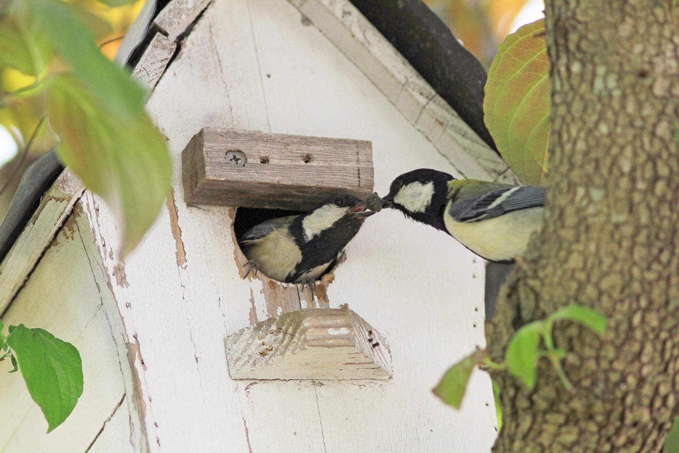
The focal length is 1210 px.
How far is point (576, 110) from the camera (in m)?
0.433
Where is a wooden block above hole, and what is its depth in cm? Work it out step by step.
Position in the image: (273, 169)
Edge pixels: (183, 168), (372, 169)
Span in pixels = √((372 − 183)² + (169 − 168)²) = 189 px
Real span ≈ 9.3 cm
Distance from the camera = focal length × real span ÷ span in pixels = 1210 × 9.3 ÷ 189 = 59.5 cm
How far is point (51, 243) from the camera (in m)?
0.613
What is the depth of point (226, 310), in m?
0.581
